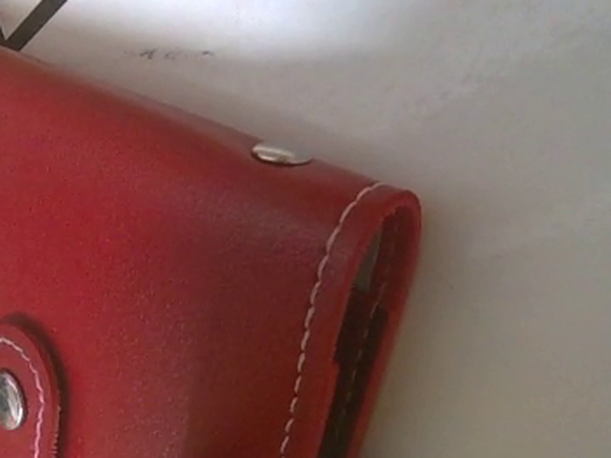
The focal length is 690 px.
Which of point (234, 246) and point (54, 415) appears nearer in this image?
point (234, 246)

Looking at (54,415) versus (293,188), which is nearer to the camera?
(293,188)

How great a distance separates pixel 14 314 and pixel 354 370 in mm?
60

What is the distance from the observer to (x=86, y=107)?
0.308ft

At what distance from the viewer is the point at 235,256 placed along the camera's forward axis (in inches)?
3.10

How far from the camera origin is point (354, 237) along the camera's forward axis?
7.2 cm

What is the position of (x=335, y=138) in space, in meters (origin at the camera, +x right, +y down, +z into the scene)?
(0.004, -0.011, 0.089)

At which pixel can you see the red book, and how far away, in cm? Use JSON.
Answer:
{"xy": [119, 321], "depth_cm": 9.3}

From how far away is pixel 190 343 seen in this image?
0.086 m

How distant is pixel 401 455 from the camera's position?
0.090m

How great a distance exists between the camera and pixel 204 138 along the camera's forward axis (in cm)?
8.5

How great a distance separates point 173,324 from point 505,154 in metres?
0.045

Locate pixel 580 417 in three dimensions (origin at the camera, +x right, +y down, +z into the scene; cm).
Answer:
(3.0, 2.0, 7.7)

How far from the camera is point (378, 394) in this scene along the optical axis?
90mm

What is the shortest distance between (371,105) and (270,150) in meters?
0.014

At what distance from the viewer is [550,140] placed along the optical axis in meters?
0.075

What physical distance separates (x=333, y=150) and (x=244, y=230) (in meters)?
0.019
